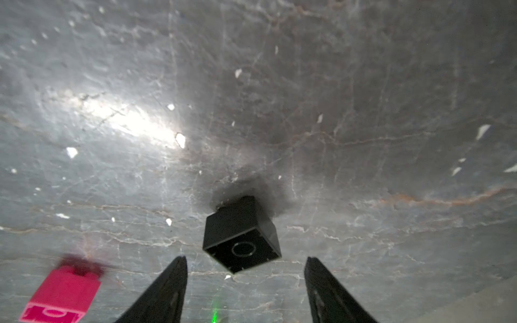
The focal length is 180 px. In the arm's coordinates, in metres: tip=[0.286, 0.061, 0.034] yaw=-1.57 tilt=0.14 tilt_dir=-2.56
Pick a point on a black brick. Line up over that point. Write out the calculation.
Black brick: at (242, 234)
Where the gripper would land: (249, 252)
Gap right in the picture ≈ -0.003 m
Gap up in the picture ≈ 0.011 m
Picture right, in the arm's axes = (cos(yaw), sin(yaw)) = (cos(-1.57), sin(-1.57)) = (0.001, -1.000)
Picture up, in the arm's axes = (-sin(yaw), cos(yaw)) = (1.000, 0.001)
Move = gap right × picture right + gap up × picture up = -0.003 × (0.001, -1.000) + 0.011 × (1.000, 0.001) = (0.011, 0.003) m
Goal = tip + move = (0.286, 0.061) + (0.011, 0.003) = (0.297, 0.064) m
Distance to move = √(0.011² + 0.003²) = 0.011 m
Lined up to begin with (within 0.02 m)? 0.011 < 0.02, so yes
